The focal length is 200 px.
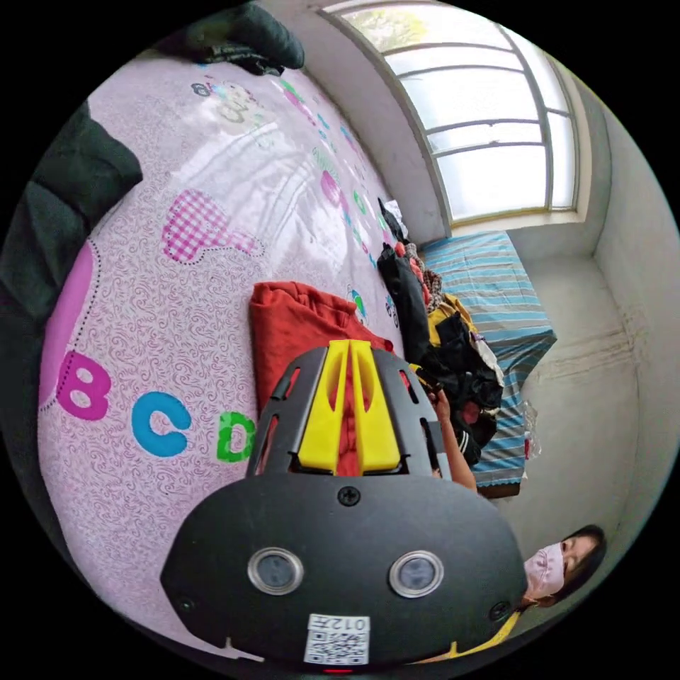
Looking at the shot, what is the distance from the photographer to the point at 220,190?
7.75 inches

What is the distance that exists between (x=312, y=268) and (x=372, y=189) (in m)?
1.197

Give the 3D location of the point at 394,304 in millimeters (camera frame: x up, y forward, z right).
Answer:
(193, 913, 248)

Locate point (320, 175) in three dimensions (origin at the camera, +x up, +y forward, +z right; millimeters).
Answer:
(508, 467, -64)

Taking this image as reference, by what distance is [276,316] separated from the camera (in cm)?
22.4

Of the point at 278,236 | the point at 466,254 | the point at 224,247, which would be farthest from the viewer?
the point at 466,254

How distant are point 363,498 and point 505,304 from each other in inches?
87.72

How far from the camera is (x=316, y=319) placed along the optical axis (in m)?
0.330

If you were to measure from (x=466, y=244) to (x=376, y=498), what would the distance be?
9.234 ft

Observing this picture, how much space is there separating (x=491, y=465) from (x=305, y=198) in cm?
210.0

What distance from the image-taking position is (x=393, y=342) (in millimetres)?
798

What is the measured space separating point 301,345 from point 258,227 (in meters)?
0.191

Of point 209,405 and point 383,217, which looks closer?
point 209,405

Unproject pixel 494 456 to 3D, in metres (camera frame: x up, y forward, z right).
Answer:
(-0.951, 1.231, 1.306)

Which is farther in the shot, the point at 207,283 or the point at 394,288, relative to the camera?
the point at 394,288

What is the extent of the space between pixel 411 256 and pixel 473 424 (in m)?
1.348

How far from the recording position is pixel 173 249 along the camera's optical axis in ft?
0.491

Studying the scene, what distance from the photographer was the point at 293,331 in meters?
0.268

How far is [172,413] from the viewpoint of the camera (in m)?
0.129

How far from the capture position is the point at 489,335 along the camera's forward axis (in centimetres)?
151.7

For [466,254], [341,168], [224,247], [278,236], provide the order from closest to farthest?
[224,247] < [278,236] < [341,168] < [466,254]

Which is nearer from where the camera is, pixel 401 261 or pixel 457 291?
pixel 401 261

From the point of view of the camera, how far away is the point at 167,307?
0.144m
